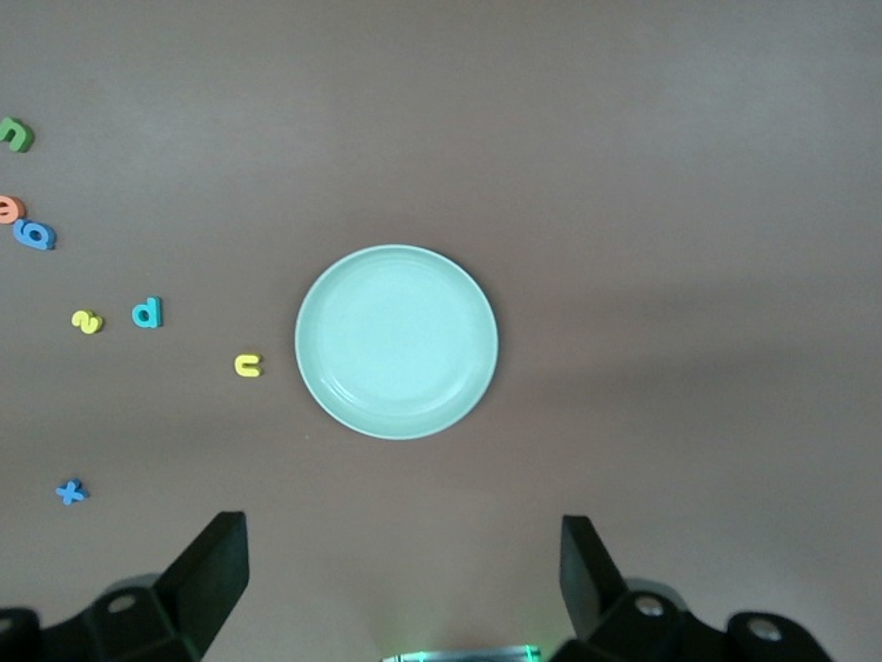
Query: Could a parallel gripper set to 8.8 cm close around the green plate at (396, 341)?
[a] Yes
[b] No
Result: b
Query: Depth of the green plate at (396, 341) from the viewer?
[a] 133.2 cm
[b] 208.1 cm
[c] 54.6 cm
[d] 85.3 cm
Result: c
